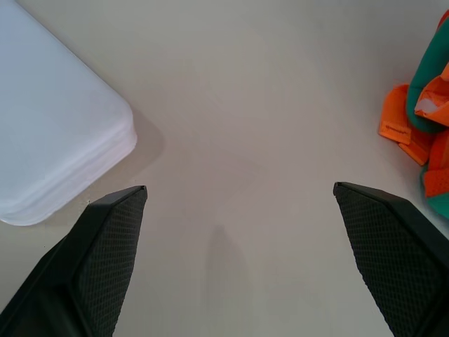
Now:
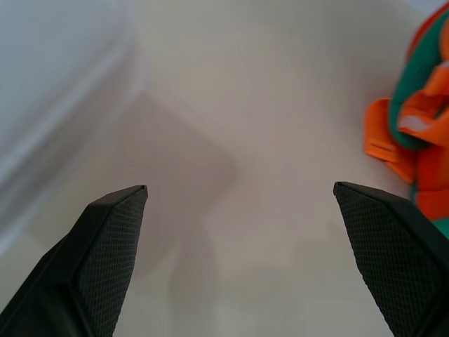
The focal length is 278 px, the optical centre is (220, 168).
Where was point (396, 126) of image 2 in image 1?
[413, 110]
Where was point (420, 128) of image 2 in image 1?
[431, 110]
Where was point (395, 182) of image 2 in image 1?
[406, 163]
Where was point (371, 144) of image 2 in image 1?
[386, 126]
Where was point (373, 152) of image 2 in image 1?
[388, 133]
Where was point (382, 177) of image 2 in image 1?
[396, 158]
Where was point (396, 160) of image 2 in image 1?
[409, 142]
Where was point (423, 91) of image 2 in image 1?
[441, 76]
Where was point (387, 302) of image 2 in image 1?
on the gripper
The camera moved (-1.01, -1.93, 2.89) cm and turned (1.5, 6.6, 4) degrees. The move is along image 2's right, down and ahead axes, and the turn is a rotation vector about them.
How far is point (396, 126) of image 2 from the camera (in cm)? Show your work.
In image 1: (413, 110)
Lens distortion: small
With the camera's turn undone = (413, 110) rotated by (-1.5, -6.6, -4) degrees = (364, 110)
Parallax in x = 364 − 396 = -32 px
Pixels from centre = 364 − 220 = 144 px
Depth = (focal length × move right − pixels from centre × move ahead) / parallax = (278 × (-1.01) − 144 × 2.89) / (-32) = (-280.78 − 416.16) / (-32) = -696.94 / (-32) = 21.8 cm
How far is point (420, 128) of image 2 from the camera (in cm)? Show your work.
In image 1: (431, 110)
Lens distortion: small
With the camera's turn undone = (431, 110) rotated by (-1.5, -6.6, -4) degrees = (380, 109)
Parallax in x = 380 − 420 = -40 px
Pixels from centre = 380 − 220 = 160 px
Depth = (focal length × move right − pixels from centre × move ahead) / parallax = (278 × (-1.01) − 160 × 2.89) / (-40) = (-280.78 − 462.4) / (-40) = -743.18 / (-40) = 18.6 cm
